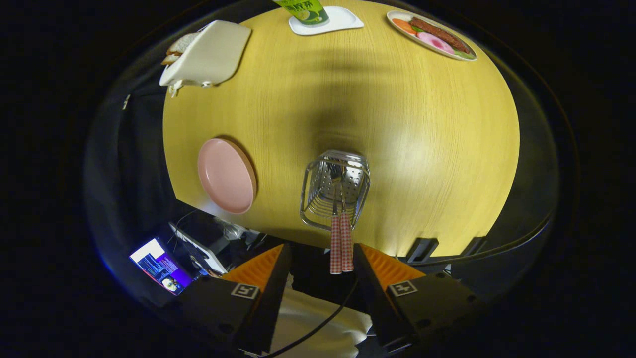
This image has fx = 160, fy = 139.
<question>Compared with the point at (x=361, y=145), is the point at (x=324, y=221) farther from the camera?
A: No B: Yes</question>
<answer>B</answer>
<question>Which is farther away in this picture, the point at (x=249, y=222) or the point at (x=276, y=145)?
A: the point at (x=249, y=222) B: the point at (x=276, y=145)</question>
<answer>A</answer>
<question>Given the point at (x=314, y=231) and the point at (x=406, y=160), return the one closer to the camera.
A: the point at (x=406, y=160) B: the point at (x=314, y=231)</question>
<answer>A</answer>
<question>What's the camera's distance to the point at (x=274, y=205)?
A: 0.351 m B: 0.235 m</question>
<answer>A</answer>
